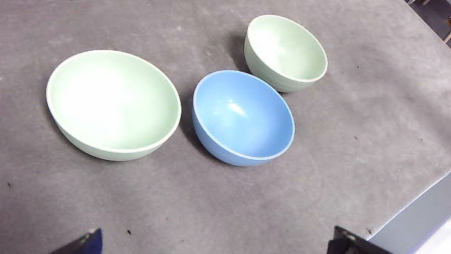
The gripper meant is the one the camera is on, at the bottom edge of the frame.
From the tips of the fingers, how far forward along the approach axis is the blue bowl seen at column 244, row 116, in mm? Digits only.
364
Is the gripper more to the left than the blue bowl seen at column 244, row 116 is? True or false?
true
